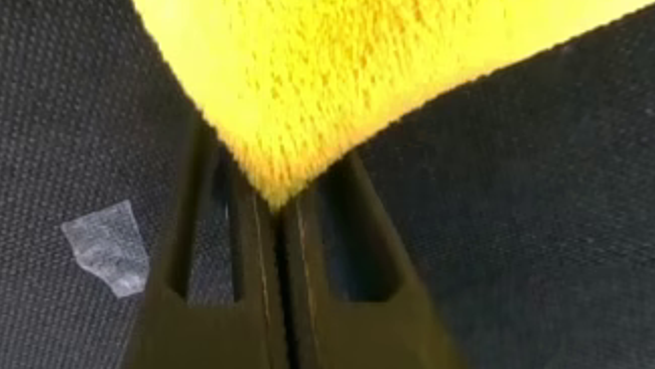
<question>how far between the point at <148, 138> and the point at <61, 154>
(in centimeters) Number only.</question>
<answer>1.9</answer>
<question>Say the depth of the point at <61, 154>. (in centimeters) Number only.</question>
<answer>13.1</answer>
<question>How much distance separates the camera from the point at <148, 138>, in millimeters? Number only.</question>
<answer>132</answer>
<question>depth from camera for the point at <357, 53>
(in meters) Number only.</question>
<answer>0.109</answer>
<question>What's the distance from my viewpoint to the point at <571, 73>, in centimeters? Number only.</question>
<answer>14.1</answer>
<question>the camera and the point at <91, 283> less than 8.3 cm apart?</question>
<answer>No.</answer>
